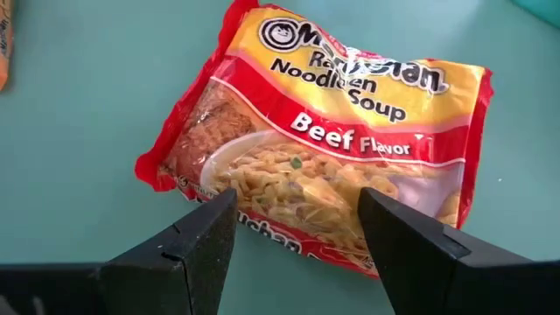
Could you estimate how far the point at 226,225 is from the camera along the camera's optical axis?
0.086 metres

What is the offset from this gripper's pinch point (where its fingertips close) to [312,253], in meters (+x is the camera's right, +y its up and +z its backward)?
(0.004, -0.022, -0.013)

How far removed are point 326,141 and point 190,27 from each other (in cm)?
14.5

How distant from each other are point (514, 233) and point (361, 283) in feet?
0.247

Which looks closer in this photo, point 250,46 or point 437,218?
point 437,218

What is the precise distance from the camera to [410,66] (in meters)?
0.131

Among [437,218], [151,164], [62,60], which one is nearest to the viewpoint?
[437,218]

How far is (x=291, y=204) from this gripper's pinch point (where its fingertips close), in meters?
0.007

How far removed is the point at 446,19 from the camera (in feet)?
0.624

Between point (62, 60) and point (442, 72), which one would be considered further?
point (62, 60)

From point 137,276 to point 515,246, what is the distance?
0.511 feet

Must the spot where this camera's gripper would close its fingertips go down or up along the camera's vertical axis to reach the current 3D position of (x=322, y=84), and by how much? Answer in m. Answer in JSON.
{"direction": "up", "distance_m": 0.052}

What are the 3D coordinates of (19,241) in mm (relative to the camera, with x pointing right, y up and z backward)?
(-128, -41, -141)

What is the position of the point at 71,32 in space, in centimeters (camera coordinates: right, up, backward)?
(-15.2, 9.2, -20.9)

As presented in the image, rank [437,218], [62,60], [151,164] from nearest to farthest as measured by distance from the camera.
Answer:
1. [437,218]
2. [151,164]
3. [62,60]

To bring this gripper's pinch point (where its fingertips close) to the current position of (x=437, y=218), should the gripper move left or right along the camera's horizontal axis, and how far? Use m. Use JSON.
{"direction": "right", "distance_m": 0.051}

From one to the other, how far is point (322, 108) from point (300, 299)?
0.083 meters

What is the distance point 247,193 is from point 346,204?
40mm

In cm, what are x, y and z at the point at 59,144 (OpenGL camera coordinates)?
(-12.7, 0.8, -16.5)

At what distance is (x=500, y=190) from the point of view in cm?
13.8

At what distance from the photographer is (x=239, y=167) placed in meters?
0.119

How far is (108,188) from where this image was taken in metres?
0.151

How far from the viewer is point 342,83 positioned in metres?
0.129

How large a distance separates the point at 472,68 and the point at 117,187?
181 millimetres

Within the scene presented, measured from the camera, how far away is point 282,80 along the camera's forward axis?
13.0cm

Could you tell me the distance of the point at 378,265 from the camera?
0.094 metres
